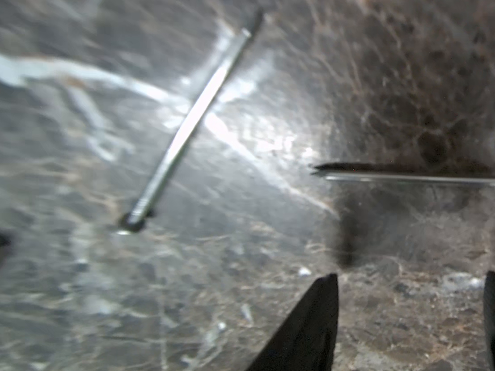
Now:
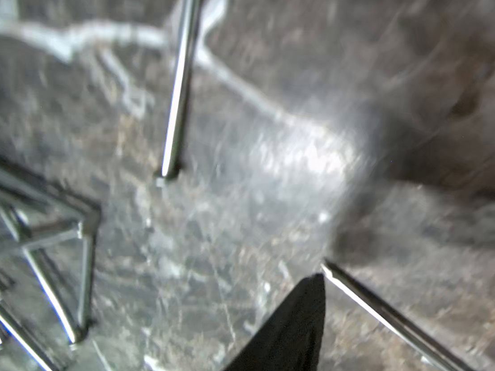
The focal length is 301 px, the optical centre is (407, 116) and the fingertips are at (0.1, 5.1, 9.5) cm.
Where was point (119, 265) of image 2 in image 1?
[20, 300]
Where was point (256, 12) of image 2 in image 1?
[285, 101]
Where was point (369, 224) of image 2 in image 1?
[348, 279]
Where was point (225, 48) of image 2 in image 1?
[242, 122]
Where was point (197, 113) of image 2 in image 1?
[188, 170]
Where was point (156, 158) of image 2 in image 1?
[117, 202]
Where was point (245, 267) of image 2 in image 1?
[201, 307]
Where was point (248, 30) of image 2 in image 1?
[272, 113]
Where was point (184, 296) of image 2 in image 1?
[109, 332]
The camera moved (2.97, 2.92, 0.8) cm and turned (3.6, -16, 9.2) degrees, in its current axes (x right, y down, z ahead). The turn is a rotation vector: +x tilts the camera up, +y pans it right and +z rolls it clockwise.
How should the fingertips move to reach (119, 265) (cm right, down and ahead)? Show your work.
Same point in image 1: (20, 300)
Lens distortion: small
Corrected for the turn = (20, 300) rotated by (-3.6, 16, -9.2) degrees = (203, 321)
Shift in x = 203 - 119 = 84 px
Pixels from centre = 203 - 407 = -204 px
Depth = (focal length · move right - pixels from centre · move ahead) / shift = (301 · 2.97 - (-204) · 0.8) / 84 = (893.97 - (-163.2)) / 84 = 1057.17 / 84 = 12.6 cm
Right of the camera ≈ -12.1 cm
Down from the camera ≈ 5.8 cm
From the fingertips = (right, down, depth) - fingertips = (-12.1, 5.8, 12.6) - (0.1, 5.1, 9.5) = (-12.2, 0.7, 3.1) cm
Is that point where the fingertips would close? no
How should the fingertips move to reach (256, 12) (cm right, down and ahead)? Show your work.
Same point in image 1: (285, 101)
Lens distortion: small
Corrected for the turn = (285, 101) rotated by (-3.6, 16, -9.2) degrees = (375, 132)
Shift in y = 132 - 12 = 120 px
Pixels from centre = 132 - 116 = 16 px
Depth = (focal length · move down - pixels from centre · move ahead) / shift = (301 · 2.92 - 16 · 0.8) / 120 = (878.92 - 12.8) / 120 = 866.12 / 120 = 7.2 cm
Right of the camera ≈ -3.6 cm
Down from the camera ≈ -2.3 cm
From the fingertips = (right, down, depth) - fingertips = (-3.6, -2.3, 7.2) - (0.1, 5.1, 9.5) = (-3.7, -7.4, -2.3) cm
Is that point where the fingertips would close? no
